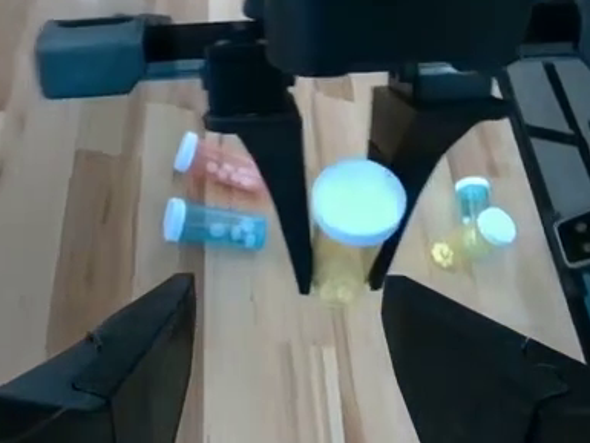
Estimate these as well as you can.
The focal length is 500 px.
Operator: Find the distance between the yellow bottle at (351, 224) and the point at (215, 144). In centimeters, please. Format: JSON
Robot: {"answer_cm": 23.2}
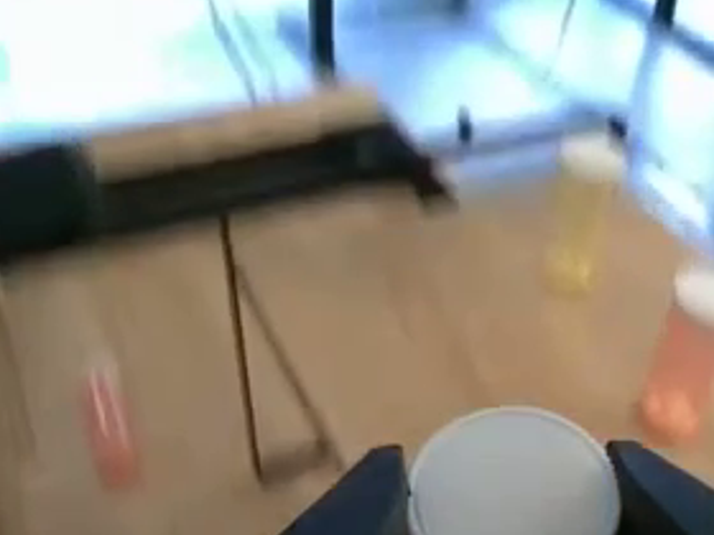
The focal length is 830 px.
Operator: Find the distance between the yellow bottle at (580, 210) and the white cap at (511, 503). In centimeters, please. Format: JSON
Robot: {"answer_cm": 24.9}
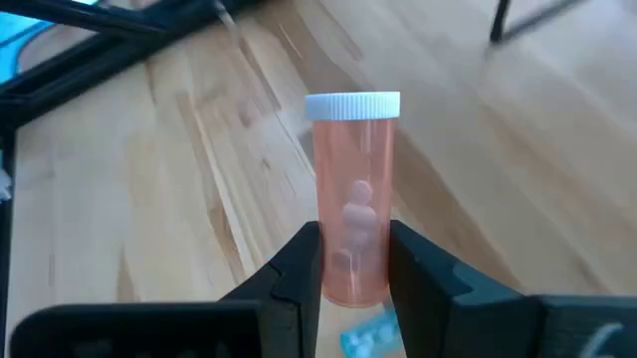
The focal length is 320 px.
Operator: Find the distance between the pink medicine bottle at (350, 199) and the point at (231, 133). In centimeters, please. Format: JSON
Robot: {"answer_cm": 26.1}
